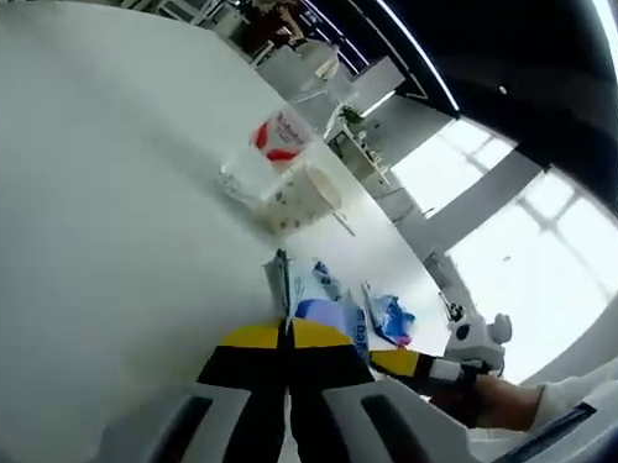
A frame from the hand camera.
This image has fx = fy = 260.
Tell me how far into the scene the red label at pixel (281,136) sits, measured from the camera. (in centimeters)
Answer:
24.1 centimeters.
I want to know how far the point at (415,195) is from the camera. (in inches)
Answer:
Looks like 146.2 inches.
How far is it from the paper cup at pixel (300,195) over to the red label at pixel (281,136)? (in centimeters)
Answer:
Close to 6.8 centimeters.
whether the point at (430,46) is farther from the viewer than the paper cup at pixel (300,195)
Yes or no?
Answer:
Yes.
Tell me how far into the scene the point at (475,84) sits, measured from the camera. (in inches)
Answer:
It's 112.1 inches away.
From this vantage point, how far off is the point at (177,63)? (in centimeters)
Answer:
Roughly 35.8 centimeters from the viewpoint.
